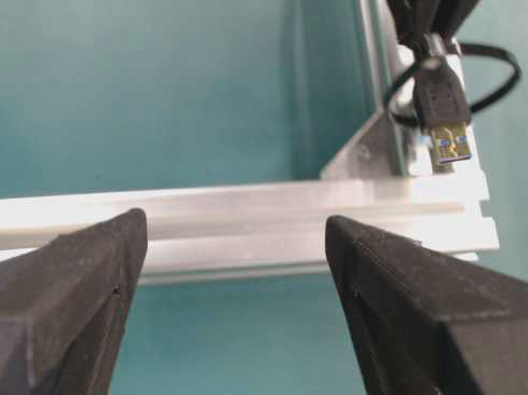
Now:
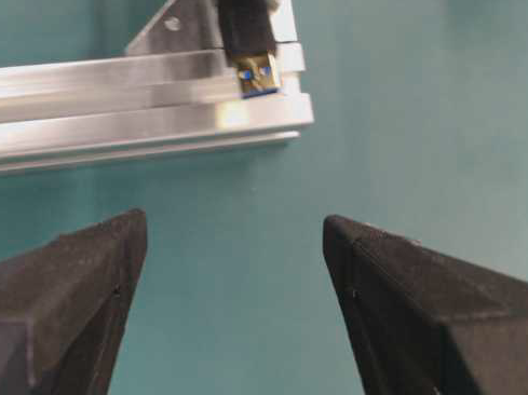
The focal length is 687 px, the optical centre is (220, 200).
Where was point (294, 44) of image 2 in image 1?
[478, 174]
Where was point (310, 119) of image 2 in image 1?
[495, 244]
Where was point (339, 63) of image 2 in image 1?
[512, 190]
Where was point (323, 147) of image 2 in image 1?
[498, 270]
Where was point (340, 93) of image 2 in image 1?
[514, 219]
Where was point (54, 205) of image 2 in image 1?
[244, 314]
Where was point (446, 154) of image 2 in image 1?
out of view
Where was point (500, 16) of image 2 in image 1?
out of view
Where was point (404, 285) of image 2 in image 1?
on the gripper
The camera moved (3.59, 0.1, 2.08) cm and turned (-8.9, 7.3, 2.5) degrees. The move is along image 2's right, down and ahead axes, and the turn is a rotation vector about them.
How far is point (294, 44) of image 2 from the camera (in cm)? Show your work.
In image 1: (478, 174)
Lens distortion: small
Corrected for the turn = (478, 174) rotated by (8.9, -7.3, -2.5) degrees = (382, 59)
Disparity in x = 382 - 294 = 88 px
Pixels from centre = 382 - 220 = 162 px
Depth = (focal length × move right - pixels from centre × move ahead) / disparity = (687 × 3.59 - 162 × 2.08) / 88 = (2466.33 - 336.96) / 88 = 2129.37 / 88 = 24.2 cm
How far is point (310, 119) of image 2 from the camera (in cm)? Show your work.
In image 1: (495, 244)
Lens distortion: small
Corrected for the turn = (495, 244) rotated by (8.9, -7.3, -2.5) degrees = (398, 128)
Disparity in x = 398 - 310 = 88 px
Pixels from centre = 398 - 220 = 178 px
Depth = (focal length × move right - pixels from centre × move ahead) / disparity = (687 × 3.59 - 178 × 2.08) / 88 = (2466.33 - 370.24) / 88 = 2096.09 / 88 = 23.8 cm
